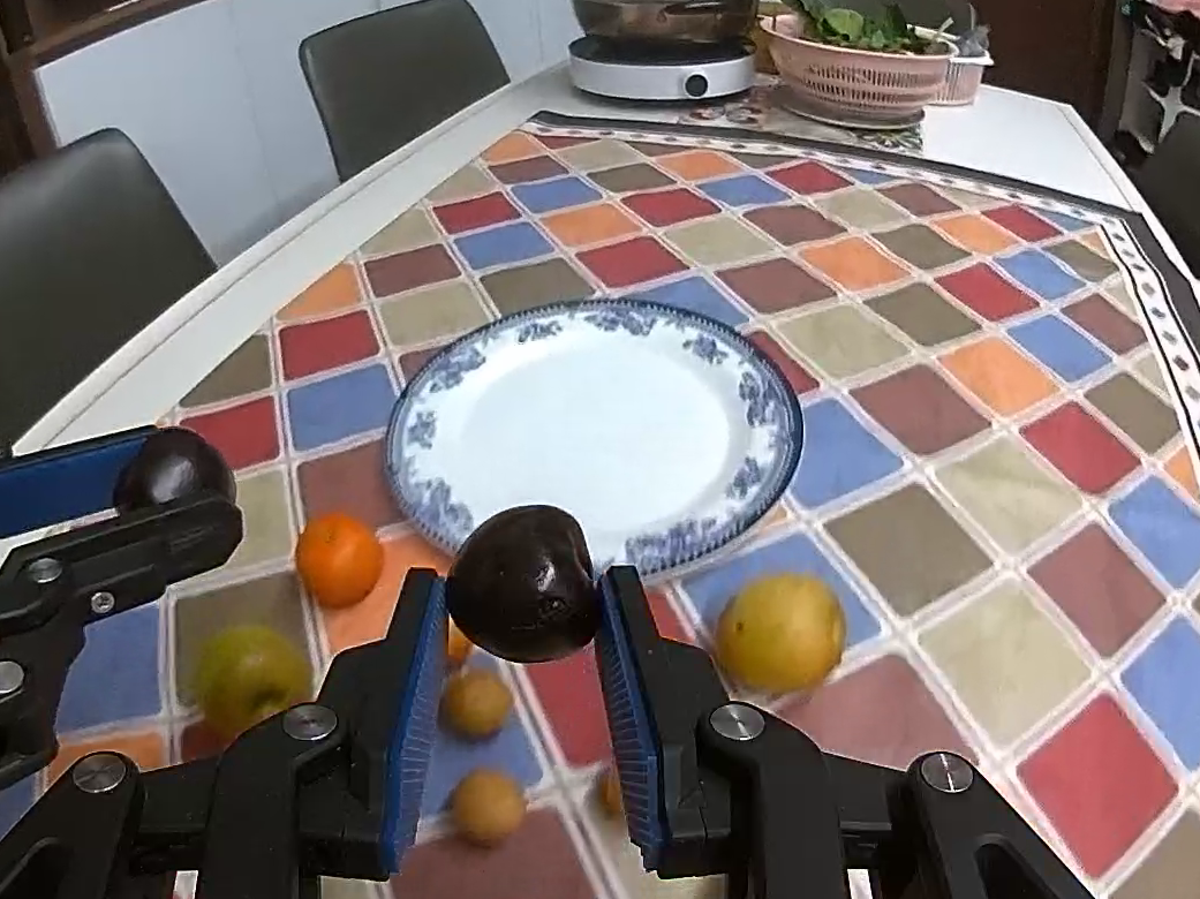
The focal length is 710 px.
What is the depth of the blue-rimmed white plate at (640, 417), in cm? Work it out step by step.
Physical size ≈ 21.6 cm
Opposite edges: (396, 408), (798, 455)
Size in the image = √((798 - 396)² + (455 - 408)²) = 405 px
Distance from the camera = focal length × physical size / size in the image = 710 × 21.6 / 405 = 37.9 cm
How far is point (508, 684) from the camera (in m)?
0.27
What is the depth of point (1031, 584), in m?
0.26
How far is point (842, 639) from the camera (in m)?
0.23
